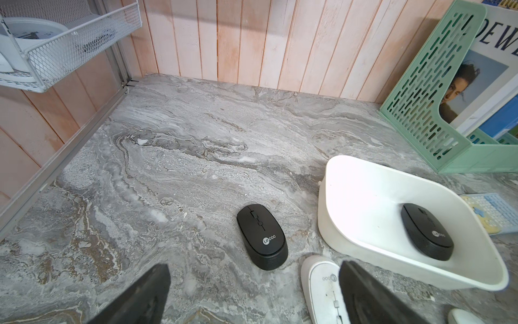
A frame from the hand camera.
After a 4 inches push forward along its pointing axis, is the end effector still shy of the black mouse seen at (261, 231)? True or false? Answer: true
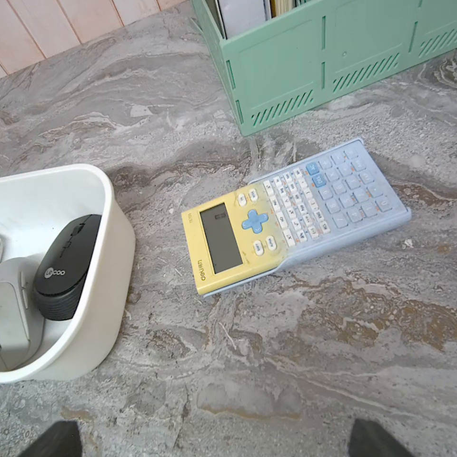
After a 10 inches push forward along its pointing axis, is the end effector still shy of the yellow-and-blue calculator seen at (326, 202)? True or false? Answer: false
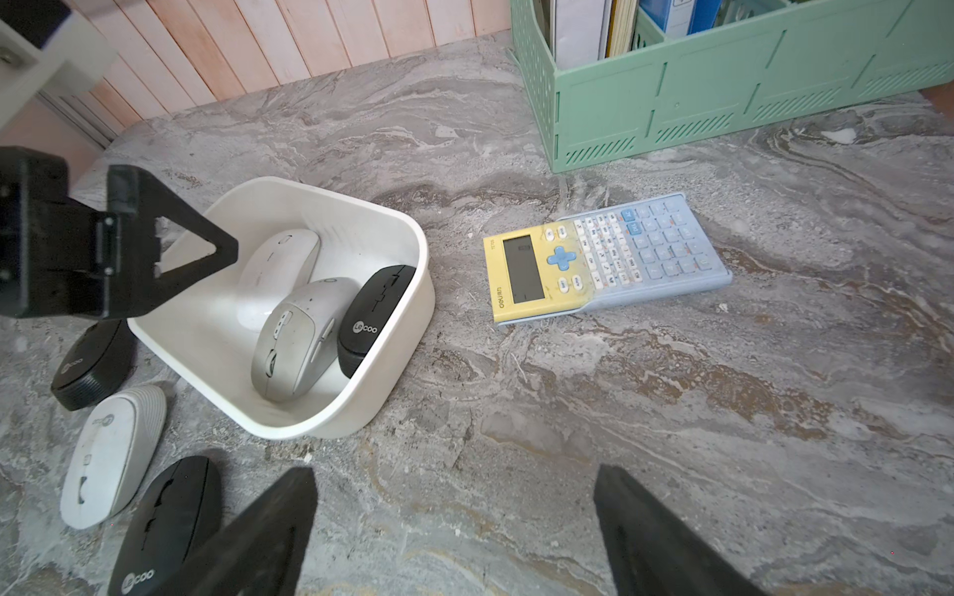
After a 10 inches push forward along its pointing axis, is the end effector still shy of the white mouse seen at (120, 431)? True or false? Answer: false
